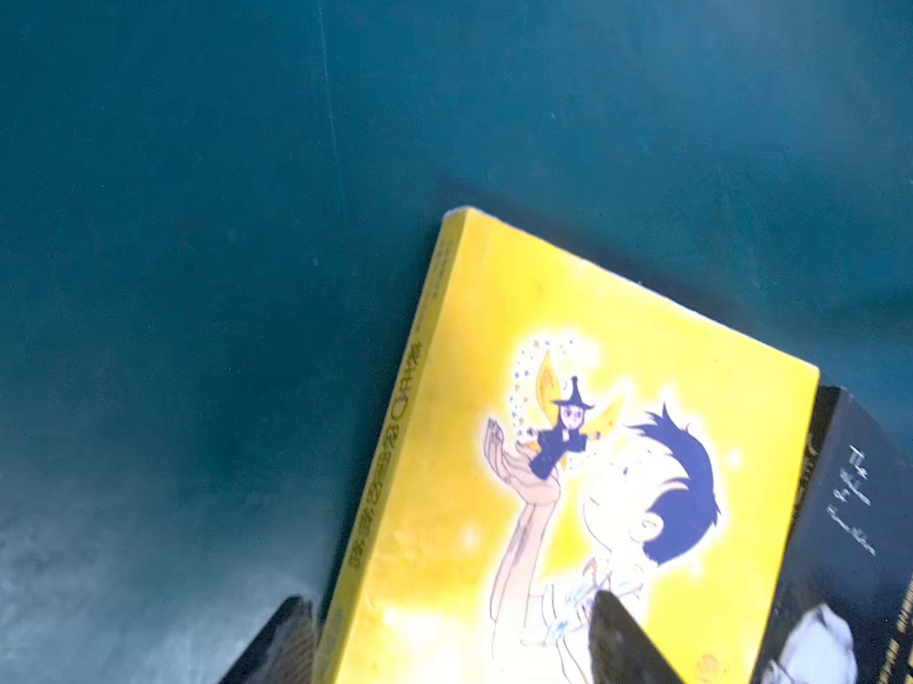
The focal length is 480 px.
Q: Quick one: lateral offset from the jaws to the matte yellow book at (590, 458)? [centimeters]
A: Roughly 4.3 centimeters right.
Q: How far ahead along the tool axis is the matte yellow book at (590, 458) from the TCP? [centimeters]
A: 5.1 centimeters more.
